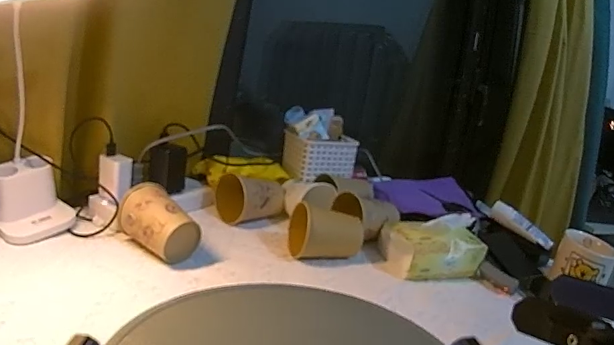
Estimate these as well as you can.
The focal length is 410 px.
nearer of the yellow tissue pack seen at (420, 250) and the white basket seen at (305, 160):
yellow tissue pack
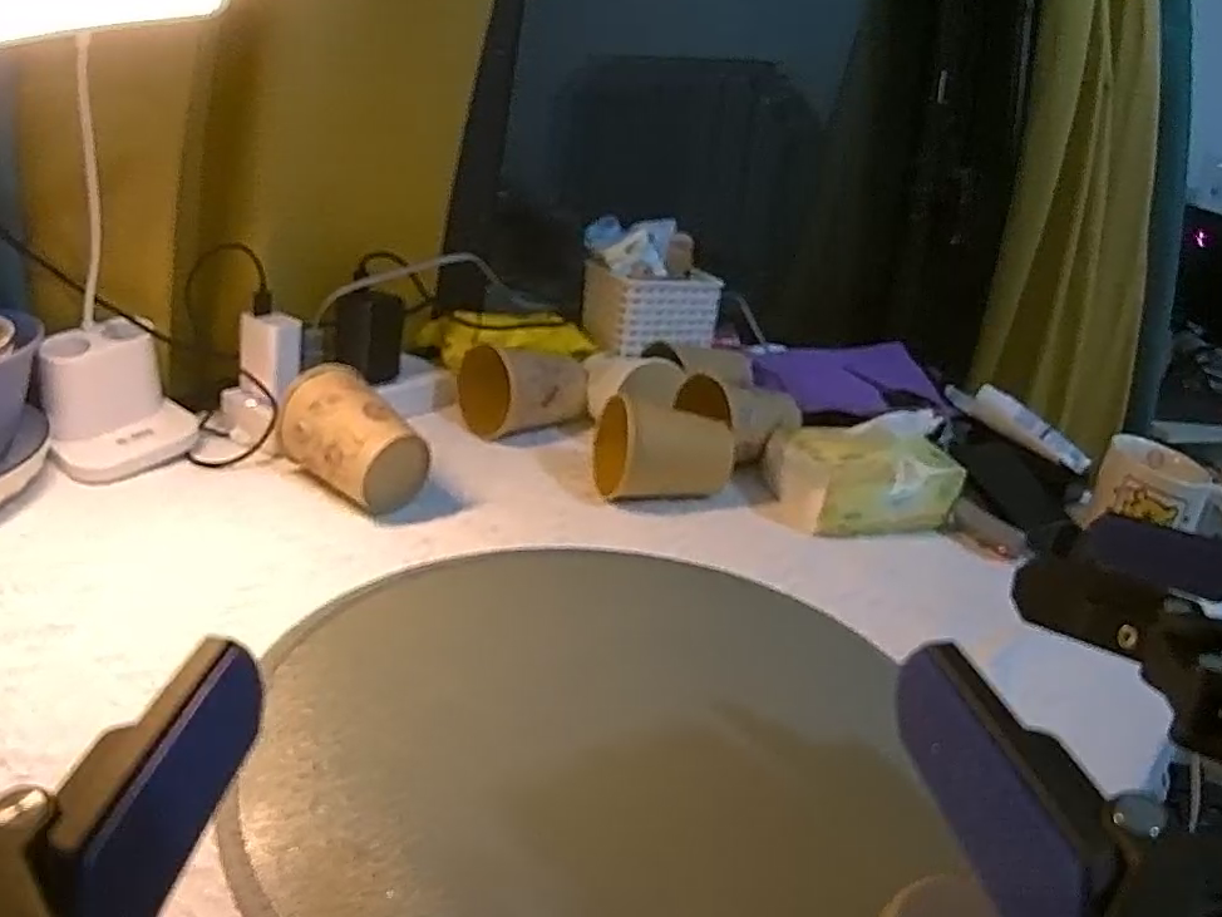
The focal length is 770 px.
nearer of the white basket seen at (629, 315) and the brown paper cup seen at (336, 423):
brown paper cup
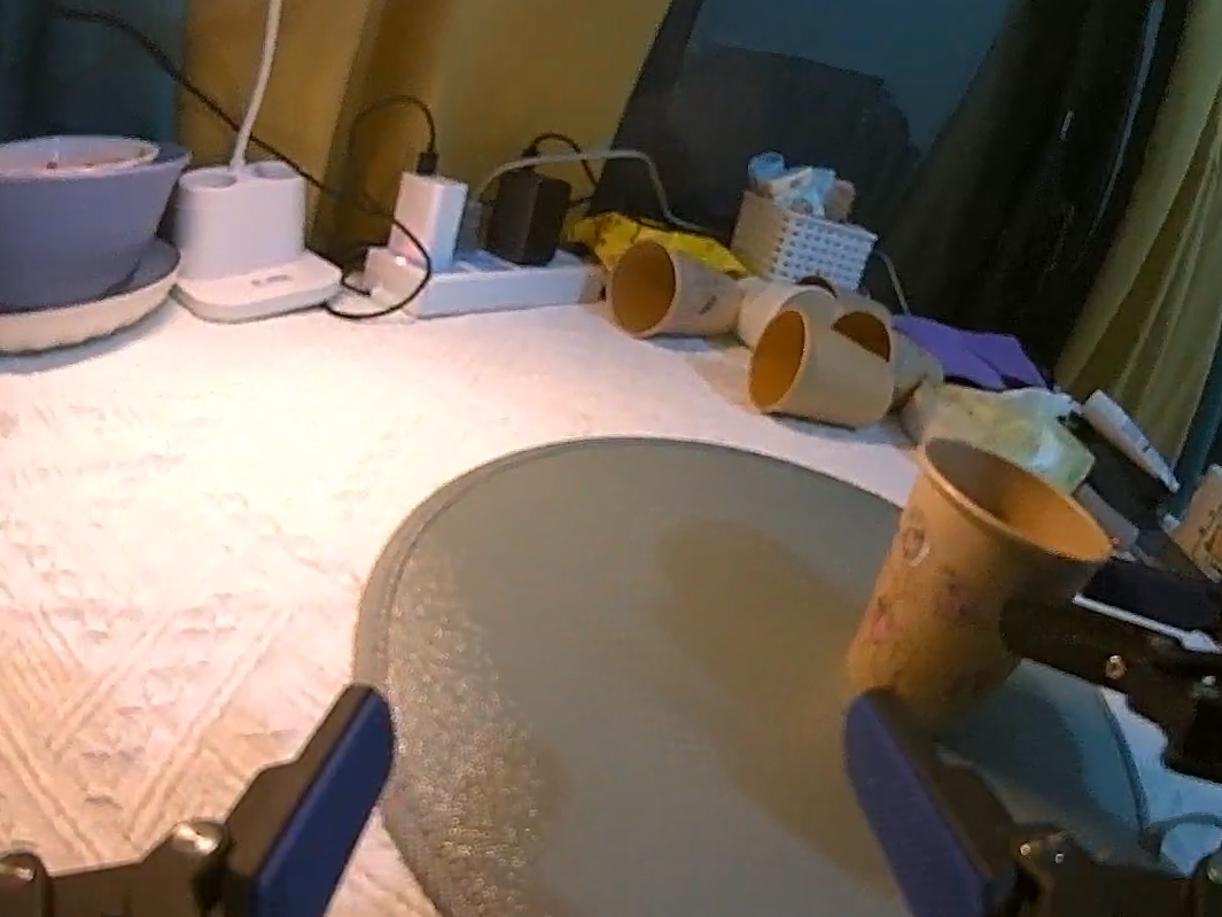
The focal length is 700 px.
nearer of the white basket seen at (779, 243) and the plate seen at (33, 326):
plate
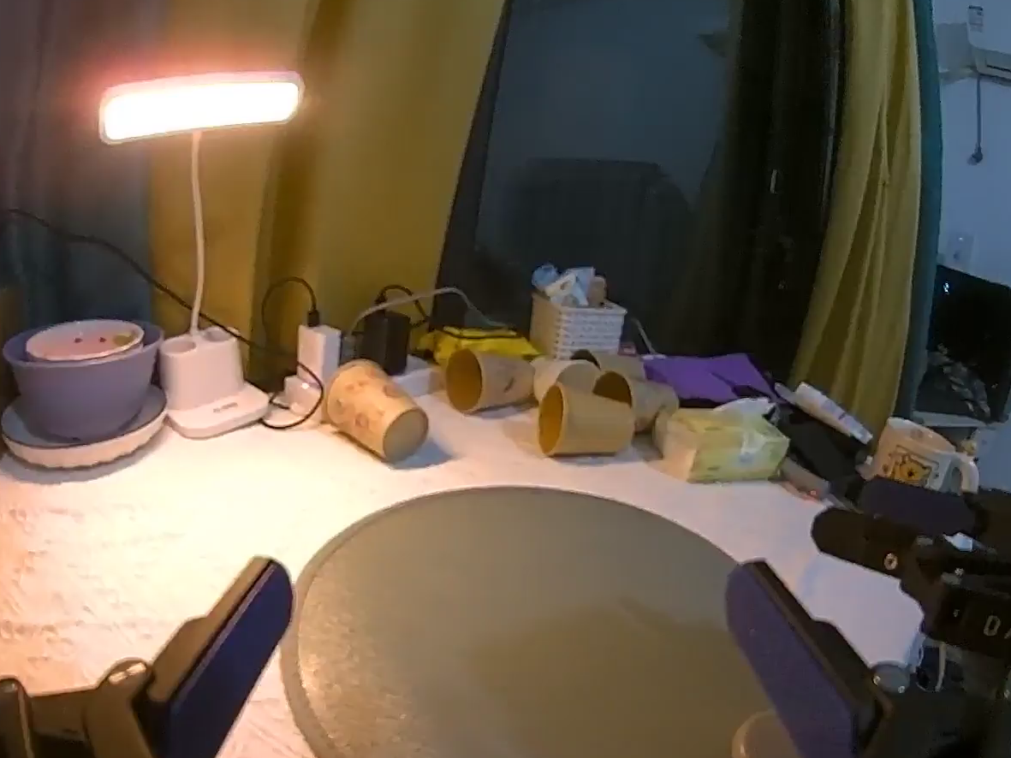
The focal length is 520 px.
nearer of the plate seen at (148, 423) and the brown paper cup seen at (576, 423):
plate
